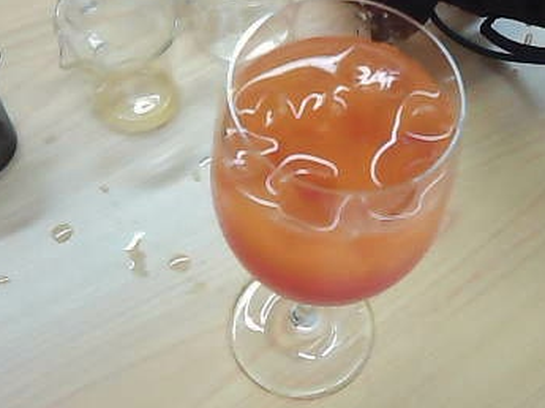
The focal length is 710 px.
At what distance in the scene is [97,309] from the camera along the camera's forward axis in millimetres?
370

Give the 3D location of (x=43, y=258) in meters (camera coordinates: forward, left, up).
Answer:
(0.383, 0.117, -0.029)

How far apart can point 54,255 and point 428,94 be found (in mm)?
243

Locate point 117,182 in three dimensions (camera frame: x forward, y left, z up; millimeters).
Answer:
(406, 84, 11)

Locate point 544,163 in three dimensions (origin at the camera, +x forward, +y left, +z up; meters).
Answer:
(0.421, -0.163, 0.025)

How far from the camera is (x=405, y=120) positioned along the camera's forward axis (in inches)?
8.09

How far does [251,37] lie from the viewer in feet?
0.680

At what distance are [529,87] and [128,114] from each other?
24.6 cm

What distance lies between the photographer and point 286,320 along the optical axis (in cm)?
36.6

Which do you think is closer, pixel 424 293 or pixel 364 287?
pixel 364 287

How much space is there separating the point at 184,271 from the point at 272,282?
0.161 m

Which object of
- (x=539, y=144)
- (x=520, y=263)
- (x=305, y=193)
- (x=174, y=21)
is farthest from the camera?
(x=174, y=21)

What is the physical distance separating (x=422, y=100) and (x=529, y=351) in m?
0.210

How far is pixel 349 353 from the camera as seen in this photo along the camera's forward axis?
0.360 metres

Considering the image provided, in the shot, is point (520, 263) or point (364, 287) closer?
point (364, 287)

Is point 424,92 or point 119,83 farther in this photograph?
point 119,83

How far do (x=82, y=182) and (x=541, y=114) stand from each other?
10.80 inches

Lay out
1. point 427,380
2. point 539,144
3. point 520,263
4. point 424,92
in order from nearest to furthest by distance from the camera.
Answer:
point 424,92 < point 427,380 < point 520,263 < point 539,144

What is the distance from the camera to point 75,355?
35.9cm

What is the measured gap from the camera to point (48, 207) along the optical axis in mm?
397

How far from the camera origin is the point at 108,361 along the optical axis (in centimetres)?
35.8

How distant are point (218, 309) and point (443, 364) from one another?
120 mm

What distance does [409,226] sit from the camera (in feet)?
0.647
